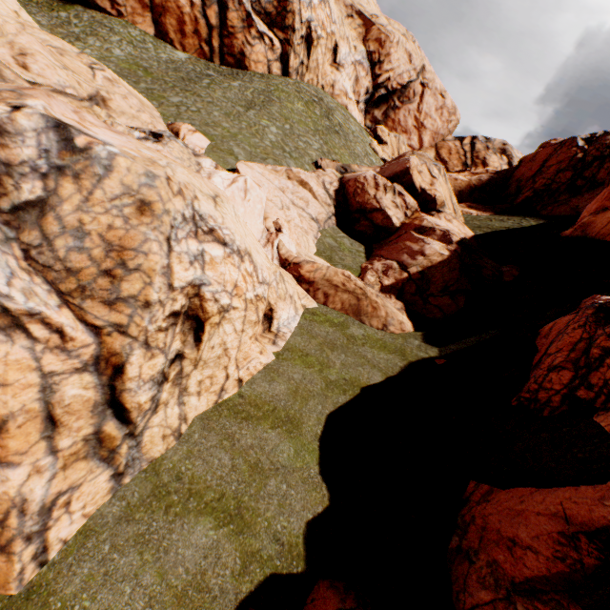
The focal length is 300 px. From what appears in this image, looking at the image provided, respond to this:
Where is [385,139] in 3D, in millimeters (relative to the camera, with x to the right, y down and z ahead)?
(13740, -28211, 52031)

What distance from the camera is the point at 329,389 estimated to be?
11883 millimetres

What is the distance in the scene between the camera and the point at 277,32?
38188 millimetres

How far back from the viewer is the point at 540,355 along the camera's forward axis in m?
11.1

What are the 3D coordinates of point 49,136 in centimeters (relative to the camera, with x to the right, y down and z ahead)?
(-558, -367, 665)

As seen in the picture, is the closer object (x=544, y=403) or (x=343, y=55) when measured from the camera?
(x=544, y=403)

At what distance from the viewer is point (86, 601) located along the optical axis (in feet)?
20.1

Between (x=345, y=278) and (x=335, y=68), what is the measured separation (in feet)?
165

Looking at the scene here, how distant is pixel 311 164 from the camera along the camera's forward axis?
1141 inches

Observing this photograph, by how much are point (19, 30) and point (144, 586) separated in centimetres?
2500

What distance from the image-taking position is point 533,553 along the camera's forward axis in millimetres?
6621

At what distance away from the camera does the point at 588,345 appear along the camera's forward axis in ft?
30.4

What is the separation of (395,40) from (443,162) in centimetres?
2357

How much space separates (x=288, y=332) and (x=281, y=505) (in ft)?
22.1

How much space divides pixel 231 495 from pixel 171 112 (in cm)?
2755

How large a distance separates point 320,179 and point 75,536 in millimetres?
24541

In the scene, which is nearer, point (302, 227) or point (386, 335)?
point (386, 335)

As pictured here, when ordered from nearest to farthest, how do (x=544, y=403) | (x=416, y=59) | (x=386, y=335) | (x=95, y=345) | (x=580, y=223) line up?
(x=95, y=345), (x=544, y=403), (x=386, y=335), (x=580, y=223), (x=416, y=59)

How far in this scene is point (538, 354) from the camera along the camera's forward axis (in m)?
11.5

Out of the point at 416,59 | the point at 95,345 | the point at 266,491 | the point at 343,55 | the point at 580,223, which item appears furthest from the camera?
the point at 416,59

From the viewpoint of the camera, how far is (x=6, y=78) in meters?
12.9

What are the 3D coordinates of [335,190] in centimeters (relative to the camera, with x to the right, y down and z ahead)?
(246, -940, 2495)

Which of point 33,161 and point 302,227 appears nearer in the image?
point 33,161
